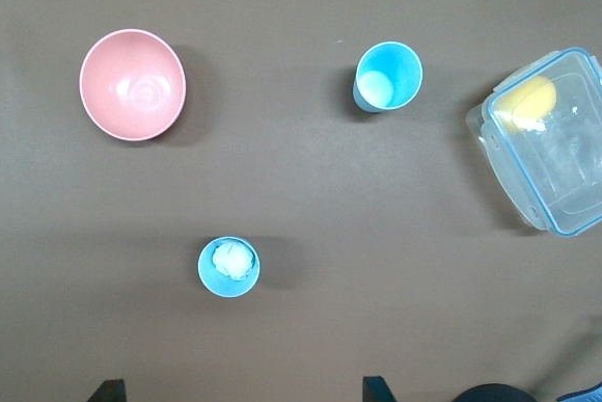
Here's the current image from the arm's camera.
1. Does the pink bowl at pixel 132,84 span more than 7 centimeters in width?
Yes.
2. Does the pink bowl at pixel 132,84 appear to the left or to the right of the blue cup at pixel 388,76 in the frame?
Left.
